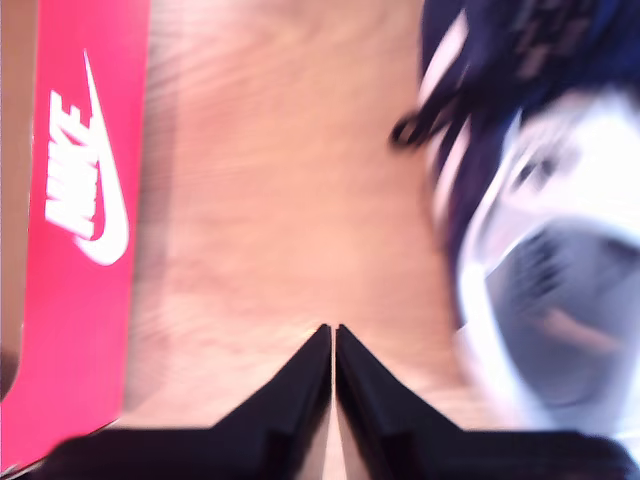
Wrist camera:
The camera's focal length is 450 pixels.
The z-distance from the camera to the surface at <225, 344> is 294 mm.
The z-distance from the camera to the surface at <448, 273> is 254 mm.
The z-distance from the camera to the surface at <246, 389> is 291 mm.
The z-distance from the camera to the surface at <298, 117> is 276 mm.
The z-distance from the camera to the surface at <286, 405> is 86 mm.
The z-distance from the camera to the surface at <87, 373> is 260 mm.
